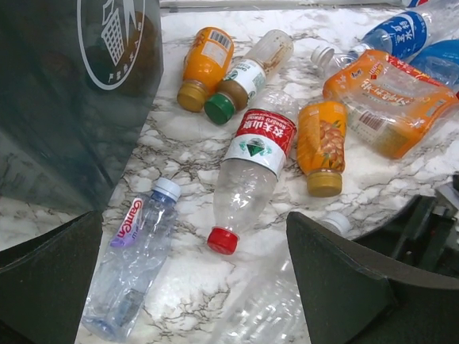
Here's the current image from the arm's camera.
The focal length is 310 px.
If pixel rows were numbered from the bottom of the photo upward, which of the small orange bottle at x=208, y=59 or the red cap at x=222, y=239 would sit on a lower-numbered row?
The red cap.
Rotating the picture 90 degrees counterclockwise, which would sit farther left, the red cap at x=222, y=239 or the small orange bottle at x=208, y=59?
The small orange bottle.
